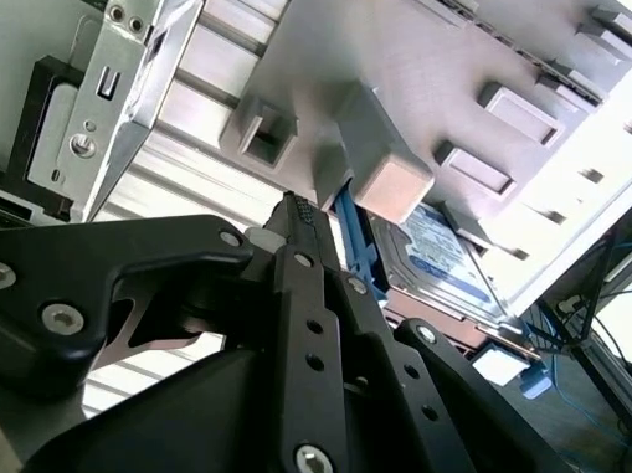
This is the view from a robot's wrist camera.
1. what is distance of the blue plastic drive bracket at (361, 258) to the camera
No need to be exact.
262 mm
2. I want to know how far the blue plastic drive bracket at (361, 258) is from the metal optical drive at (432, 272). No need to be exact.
42 mm
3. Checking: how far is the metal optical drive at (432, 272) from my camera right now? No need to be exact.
270 mm
